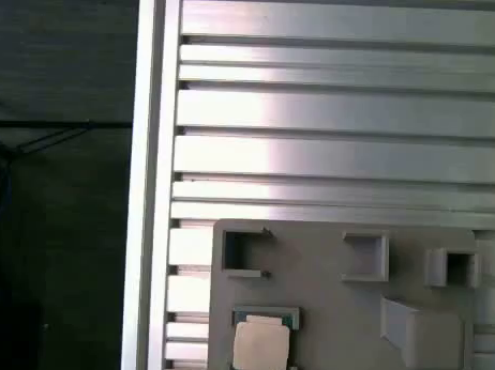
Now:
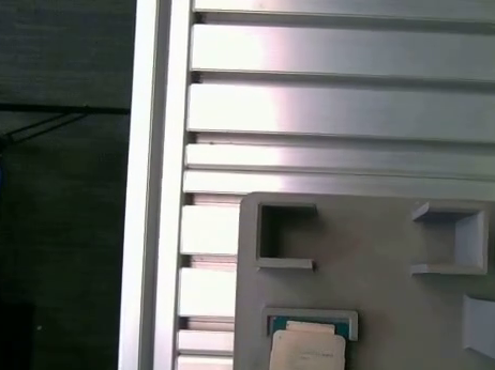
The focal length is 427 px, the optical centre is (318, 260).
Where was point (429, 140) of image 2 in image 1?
[357, 179]
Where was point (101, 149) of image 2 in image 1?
[103, 159]
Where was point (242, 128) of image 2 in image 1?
[216, 170]
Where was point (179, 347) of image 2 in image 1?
[168, 335]
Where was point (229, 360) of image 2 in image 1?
[205, 345]
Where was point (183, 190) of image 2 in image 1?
[171, 217]
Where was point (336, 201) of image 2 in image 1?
[286, 225]
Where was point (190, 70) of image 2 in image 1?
[176, 125]
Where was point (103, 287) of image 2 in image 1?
[105, 287]
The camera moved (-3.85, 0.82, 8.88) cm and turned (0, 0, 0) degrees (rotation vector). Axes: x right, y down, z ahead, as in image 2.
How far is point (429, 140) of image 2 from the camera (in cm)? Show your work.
Same point in image 1: (357, 179)
Lens distortion: small
Without the rotation = (357, 179) rotated by (0, 0, 0) degrees = (357, 179)
Shift in x = 357 - 429 = -72 px
Pixels from centre = 357 - 318 = 39 px
Depth = (focal length * move right - pixels from centre * move ahead) / shift = (427 * (-3.85) - 39 * 8.88) / (-72) = (-1643.95 - 346.32) / (-72) = -1990.27 / (-72) = 27.6 cm
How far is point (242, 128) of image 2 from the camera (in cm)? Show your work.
Same point in image 1: (216, 170)
Lens distortion: small
Without the rotation = (216, 170) rotated by (0, 0, 0) degrees = (216, 170)
Shift in y = 170 - 128 = 42 px
Pixels from centre = 170 - 260 = -90 px
Depth = (focal length * move down - pixels from centre * move ahead) / shift = (427 * 0.82 - (-90) * 8.88) / 42 = (350.14 - (-799.2)) / 42 = 1149.34 / 42 = 27.4 cm
